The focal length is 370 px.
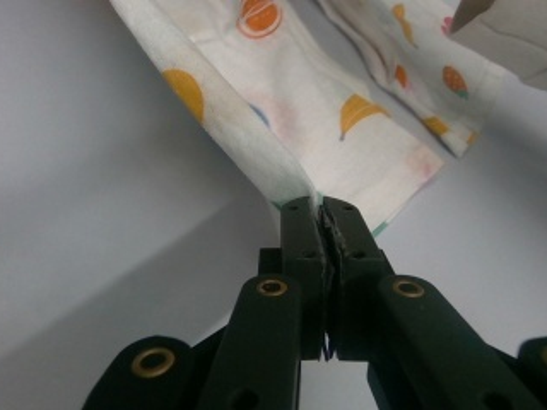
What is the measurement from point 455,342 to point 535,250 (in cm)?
19.7

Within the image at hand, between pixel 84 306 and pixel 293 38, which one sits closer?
pixel 84 306

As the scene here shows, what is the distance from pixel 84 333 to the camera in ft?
0.363

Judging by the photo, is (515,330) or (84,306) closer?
(84,306)

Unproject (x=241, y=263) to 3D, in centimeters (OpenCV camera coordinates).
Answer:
(-1.1, 2.1, 13.6)

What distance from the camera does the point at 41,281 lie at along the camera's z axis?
0.113 m

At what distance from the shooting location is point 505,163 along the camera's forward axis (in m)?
0.235

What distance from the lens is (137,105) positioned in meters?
0.152

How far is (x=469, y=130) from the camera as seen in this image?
221mm

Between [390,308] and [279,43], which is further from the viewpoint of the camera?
[279,43]

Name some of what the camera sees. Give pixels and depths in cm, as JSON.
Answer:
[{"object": "cloth", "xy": [323, 103], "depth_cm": 18.7}]

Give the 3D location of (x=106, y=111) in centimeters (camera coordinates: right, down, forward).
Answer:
(-6.5, -3.6, 14.5)

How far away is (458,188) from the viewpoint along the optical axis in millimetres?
206

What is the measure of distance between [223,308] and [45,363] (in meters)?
0.052

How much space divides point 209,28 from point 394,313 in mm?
166

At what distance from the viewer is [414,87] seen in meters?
0.219

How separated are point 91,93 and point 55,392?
0.106 metres

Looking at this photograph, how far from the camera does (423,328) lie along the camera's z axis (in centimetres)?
6.0
